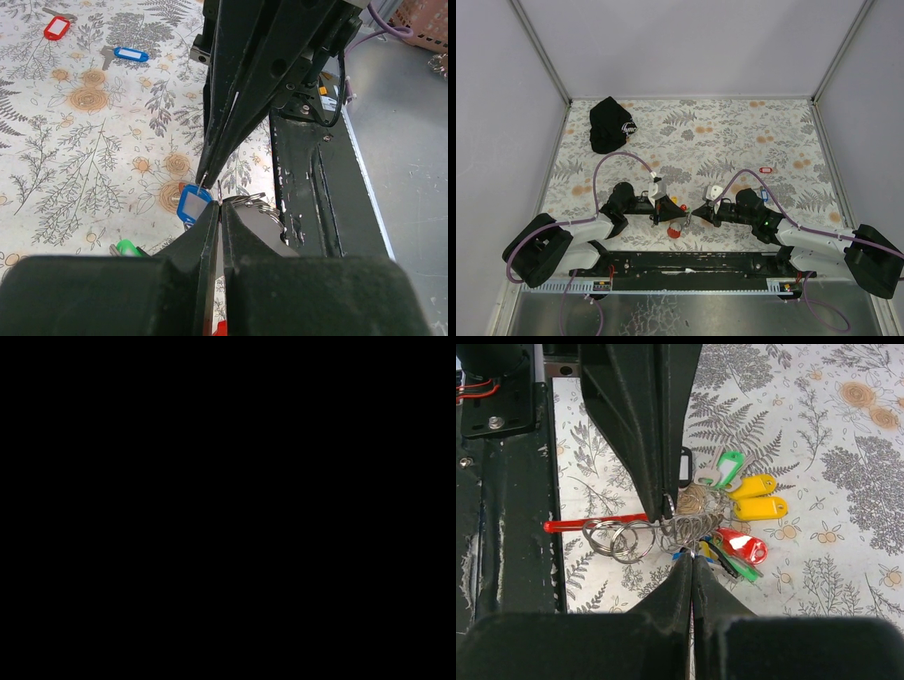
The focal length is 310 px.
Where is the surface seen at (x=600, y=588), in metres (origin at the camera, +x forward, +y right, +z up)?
(0.252, -0.064, -0.062)

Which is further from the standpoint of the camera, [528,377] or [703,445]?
[528,377]

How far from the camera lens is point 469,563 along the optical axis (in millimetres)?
260

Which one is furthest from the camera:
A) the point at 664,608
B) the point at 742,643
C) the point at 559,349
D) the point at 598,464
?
the point at 598,464

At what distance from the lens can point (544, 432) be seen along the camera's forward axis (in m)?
0.327

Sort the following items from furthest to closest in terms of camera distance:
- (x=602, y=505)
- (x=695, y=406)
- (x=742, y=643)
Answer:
1. (x=695, y=406)
2. (x=602, y=505)
3. (x=742, y=643)

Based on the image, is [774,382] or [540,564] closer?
[540,564]

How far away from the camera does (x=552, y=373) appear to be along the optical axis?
0.539 ft

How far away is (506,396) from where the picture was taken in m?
0.338

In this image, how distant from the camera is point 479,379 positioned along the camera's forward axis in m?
0.346

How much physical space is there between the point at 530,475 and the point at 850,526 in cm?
29.9

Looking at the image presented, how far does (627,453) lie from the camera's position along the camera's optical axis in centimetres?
15.6

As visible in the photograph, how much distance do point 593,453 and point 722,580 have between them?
0.577 feet

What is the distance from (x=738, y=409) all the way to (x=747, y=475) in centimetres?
8.4

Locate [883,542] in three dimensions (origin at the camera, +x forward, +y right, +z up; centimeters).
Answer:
(26.4, 18.0, -2.7)

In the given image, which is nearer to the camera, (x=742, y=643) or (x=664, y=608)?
(x=742, y=643)

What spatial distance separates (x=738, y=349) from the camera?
382mm

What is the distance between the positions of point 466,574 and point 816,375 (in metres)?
0.407

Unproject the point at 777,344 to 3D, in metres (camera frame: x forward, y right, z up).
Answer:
(0.386, 0.121, 0.208)

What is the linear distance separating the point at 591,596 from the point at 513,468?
6.00 inches

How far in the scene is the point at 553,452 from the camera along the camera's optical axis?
31.5cm

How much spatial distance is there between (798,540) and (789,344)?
262 mm

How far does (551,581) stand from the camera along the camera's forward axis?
0.836ft
